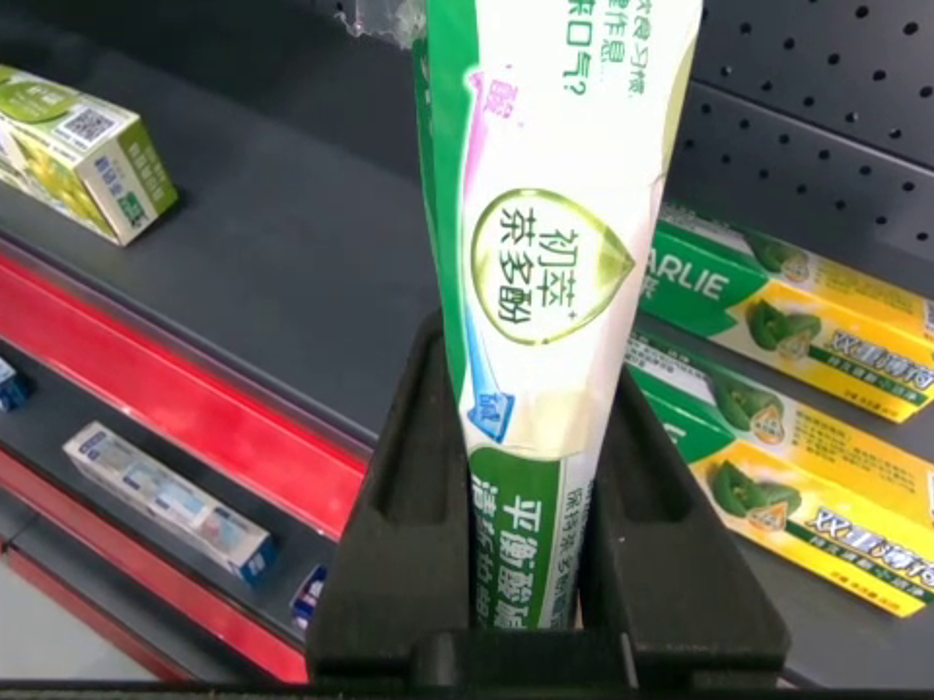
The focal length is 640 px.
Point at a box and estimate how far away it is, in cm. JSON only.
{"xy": [861, 512], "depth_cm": 21.8}
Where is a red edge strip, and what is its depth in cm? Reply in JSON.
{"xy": [288, 465], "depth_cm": 26.3}
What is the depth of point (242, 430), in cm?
26.7
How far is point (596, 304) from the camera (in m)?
0.063
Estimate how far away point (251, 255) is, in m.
0.314
